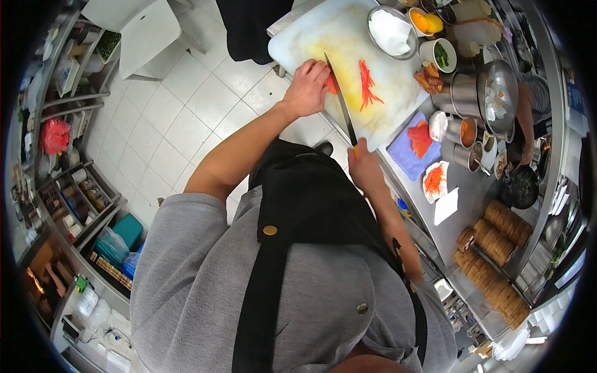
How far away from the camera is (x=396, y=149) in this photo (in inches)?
20.49

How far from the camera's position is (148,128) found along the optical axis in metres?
1.098

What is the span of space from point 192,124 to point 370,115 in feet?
3.835

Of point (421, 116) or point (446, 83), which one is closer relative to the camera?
point (446, 83)

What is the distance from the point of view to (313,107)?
1.288 feet

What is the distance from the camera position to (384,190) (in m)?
0.374

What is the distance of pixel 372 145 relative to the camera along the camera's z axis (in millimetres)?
494

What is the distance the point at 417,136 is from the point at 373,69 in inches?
9.44

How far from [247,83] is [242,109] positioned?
179 mm

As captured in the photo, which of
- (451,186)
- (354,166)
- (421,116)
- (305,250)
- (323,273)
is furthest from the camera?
(451,186)

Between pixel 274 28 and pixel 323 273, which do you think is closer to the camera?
pixel 323 273

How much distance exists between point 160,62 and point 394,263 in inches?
56.59

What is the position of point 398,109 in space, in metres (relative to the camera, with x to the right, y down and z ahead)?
(0.273, -0.199, 0.459)

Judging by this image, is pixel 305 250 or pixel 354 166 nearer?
pixel 305 250

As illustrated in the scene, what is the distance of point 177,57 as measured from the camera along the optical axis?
0.909 metres

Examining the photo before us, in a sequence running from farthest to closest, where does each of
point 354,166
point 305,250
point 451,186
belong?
point 451,186 → point 354,166 → point 305,250

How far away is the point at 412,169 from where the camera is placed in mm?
545

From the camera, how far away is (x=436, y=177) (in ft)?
1.870

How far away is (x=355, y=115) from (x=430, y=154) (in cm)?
32.2

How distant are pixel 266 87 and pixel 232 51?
490 millimetres

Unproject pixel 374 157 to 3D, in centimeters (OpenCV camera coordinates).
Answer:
(16.2, -5.2, 39.3)

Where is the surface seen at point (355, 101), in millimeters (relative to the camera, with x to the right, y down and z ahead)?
(142, -201, 444)

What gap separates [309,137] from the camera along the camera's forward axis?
1297mm
